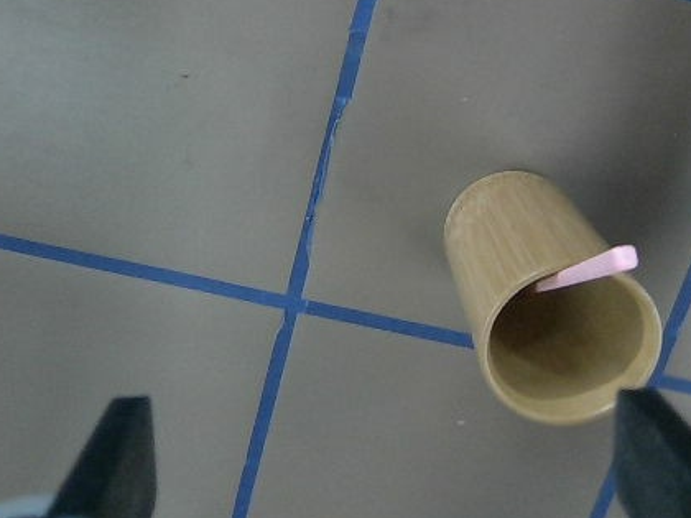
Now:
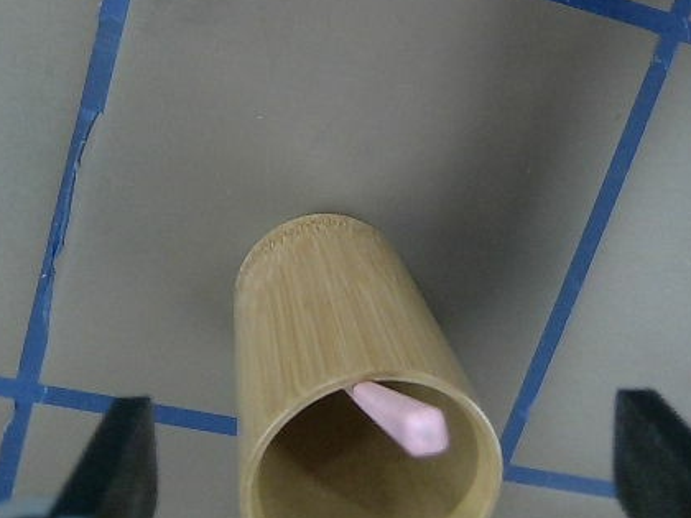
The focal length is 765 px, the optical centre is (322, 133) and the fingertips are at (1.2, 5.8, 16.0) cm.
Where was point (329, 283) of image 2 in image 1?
[528, 214]
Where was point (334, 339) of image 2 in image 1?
[539, 246]
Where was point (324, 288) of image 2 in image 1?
[524, 217]
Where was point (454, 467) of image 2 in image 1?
[624, 340]
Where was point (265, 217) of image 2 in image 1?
[466, 175]
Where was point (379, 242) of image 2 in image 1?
[557, 190]
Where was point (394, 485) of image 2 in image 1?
[578, 359]
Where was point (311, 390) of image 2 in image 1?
[528, 276]
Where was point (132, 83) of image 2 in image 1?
[372, 77]
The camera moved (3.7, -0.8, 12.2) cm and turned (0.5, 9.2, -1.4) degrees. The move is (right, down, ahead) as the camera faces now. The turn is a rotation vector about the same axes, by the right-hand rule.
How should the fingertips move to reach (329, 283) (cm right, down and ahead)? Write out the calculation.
Same point in image 1: (528, 214)
Lens distortion: small
Corrected for the turn = (528, 214) rotated by (-0.5, -9.2, 1.4) degrees = (399, 222)
Parallax in x = 399 - 329 = 70 px
Pixels from centre = 399 - 322 = 77 px
Depth = (focal length × move right - pixels from centre × move ahead) / parallax = (765 × 3.7 - 77 × 12.2) / 70 = (2830.5 - 939.4) / 70 = 1891.1 / 70 = 27.0 cm
Right of the camera = (x - centre x) × depth / focal length = (329 - 322) × 27.0 / 765 = 0.2 cm
Down from the camera = (y - centre y) × depth / focal length = (283 - 133) × 27.0 / 765 = 5.3 cm
Offset = (right, down, depth) - fingertips = (0.2, 5.3, 27.0) - (1.2, 5.8, 16.0) = (-1.0, -0.5, 11.0) cm
Between the fingers? no
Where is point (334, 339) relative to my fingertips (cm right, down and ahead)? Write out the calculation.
Same point in image 1: (539, 246)
Lens distortion: small
Corrected for the turn = (539, 246) rotated by (-0.5, -9.2, 1.4) degrees = (408, 253)
Parallax in y = 253 - 339 = -86 px
Pixels from centre = 253 - 133 = 120 px
Depth = (focal length × move down - pixels from centre × move ahead) / parallax = (765 × (-0.8) - 120 × 12.2) / (-86) = (-612 - 1464) / (-86) = -2076 / (-86) = 24.1 cm
Right of the camera = (x - centre x) × depth / focal length = (334 - 322) × 24.1 / 765 = 0.4 cm
Down from the camera = (y - centre y) × depth / focal length = (339 - 133) × 24.1 / 765 = 6.5 cm
Offset = (right, down, depth) - fingertips = (0.4, 6.5, 24.1) - (1.2, 5.8, 16.0) = (-0.8, 0.7, 8.1) cm
Between the fingers? no
